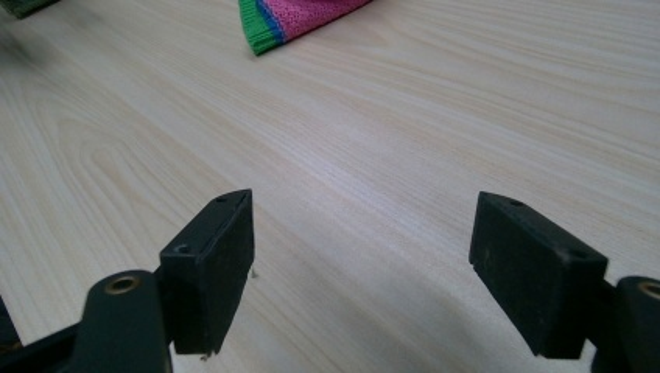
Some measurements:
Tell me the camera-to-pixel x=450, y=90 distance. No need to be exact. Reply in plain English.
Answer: In this image, the depth of pixel x=450, y=90 is roughly 180 millimeters.
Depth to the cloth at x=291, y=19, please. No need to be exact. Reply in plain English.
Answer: The distance from the camera to the cloth at x=291, y=19 is 225 millimeters.
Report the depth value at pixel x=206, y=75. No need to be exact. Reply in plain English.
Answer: The distance between the lens and pixel x=206, y=75 is 229 millimeters.
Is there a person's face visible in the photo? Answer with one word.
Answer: No
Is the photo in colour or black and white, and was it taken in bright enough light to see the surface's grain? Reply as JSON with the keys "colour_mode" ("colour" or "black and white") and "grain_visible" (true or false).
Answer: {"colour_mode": "colour", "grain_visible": true}
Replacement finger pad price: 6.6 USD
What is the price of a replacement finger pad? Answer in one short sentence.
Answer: A replacement finger pad costs 6.6 USD.
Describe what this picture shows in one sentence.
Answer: Two black gripper fingers are held open over a pale wood-grain surface, with part of a colourful knitted or woven item at the top edge.
